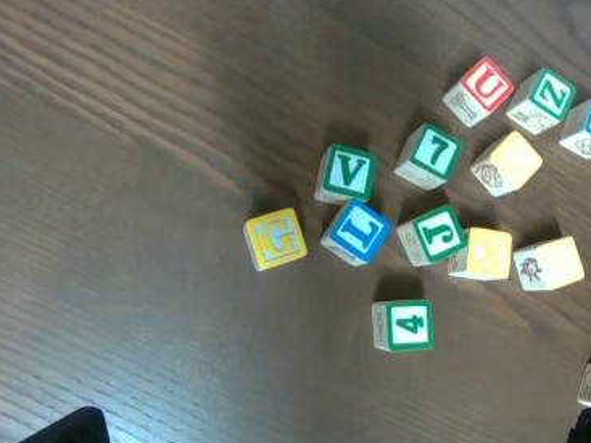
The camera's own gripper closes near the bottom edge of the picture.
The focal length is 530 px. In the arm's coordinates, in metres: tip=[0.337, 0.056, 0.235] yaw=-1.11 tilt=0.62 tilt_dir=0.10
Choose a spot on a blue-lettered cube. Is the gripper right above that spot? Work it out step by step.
Blue-lettered cube: pixel (355, 237)
Spot straight below the gripper: (239, 351)
Error right in the image ~ 0.065 m
Error up in the image ~ 0.070 m
Image right, in the arm's axes = (cos(yaw), sin(yaw)) = (cos(-1.11), sin(-1.11)) = (0.445, -0.896)
Image up, in the arm's axes = (-sin(yaw), cos(yaw)) = (0.896, 0.445)
Move = error right * image right + error up * image up = 0.065 * (0.445, -0.896) + 0.070 * (0.896, 0.445) = (0.092, -0.027) m
Goal = tip + move = (0.337, 0.056) + (0.092, -0.027) = (0.429, 0.029) m
Distance to move = sqrt(0.092**2 + (-0.027)**2) = 0.096 m
Lined up (within 0.02 m)? 0.096 >= 0.02, so no
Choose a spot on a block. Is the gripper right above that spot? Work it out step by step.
Block: pixel (276, 244)
Spot straight below the gripper: (239, 351)
Error right in the image ~ 0.018 m
Error up in the image ~ 0.065 m
Image right, in the arm's axes = (cos(yaw), sin(yaw)) = (cos(-1.11), sin(-1.11)) = (0.445, -0.896)
Image up, in the arm's axes = (-sin(yaw), cos(yaw)) = (0.896, 0.445)
Move = error right * image right + error up * image up = 0.018 * (0.445, -0.896) + 0.065 * (0.896, 0.445) = (0.066, 0.013) m
Goal = tip + move = (0.337, 0.056) + (0.066, 0.013) = (0.403, 0.069) m
Distance to move = sqrt(0.066**2 + 0.013**2) = 0.067 m
Lined up (within 0.02 m)? 0.067 >= 0.02, so no
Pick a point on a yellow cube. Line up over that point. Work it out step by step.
Yellow cube: pixel (480, 261)
Spot straight below the gripper: (239, 351)
Error right in the image ~ 0.151 m
Error up in the image ~ 0.058 m
Image right, in the arm's axes = (cos(yaw), sin(yaw)) = (cos(-1.11), sin(-1.11)) = (0.445, -0.896)
Image up, in the arm's axes = (-sin(yaw), cos(yaw)) = (0.896, 0.445)
Move = error right * image right + error up * image up = 0.151 * (0.445, -0.896) + 0.058 * (0.896, 0.445) = (0.119, -0.109) m
Goal = tip + move = (0.337, 0.056) + (0.119, -0.109) = (0.456, -0.053) m
Distance to move = sqrt(0.119**2 + (-0.109)**2) = 0.161 m
Lined up to begin with (within 0.02 m)? 0.161 >= 0.02, so no
